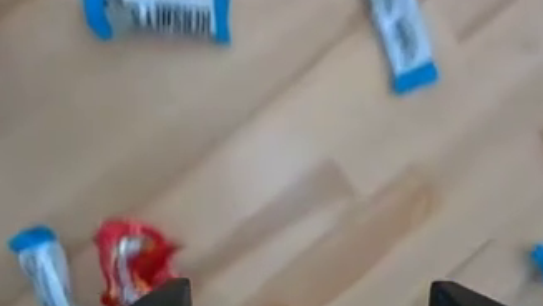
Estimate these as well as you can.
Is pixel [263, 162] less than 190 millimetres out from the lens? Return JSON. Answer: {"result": false}
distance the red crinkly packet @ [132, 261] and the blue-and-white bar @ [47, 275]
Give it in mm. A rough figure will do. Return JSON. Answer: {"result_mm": 53}
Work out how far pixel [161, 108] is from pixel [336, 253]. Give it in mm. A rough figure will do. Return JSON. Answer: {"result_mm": 158}
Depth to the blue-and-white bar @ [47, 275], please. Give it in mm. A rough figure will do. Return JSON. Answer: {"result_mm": 328}
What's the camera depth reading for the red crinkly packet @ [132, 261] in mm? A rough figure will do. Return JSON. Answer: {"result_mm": 338}
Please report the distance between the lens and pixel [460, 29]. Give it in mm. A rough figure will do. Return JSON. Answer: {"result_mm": 402}
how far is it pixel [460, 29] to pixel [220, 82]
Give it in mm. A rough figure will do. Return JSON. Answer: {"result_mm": 180}
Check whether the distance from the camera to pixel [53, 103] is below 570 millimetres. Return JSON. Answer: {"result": true}
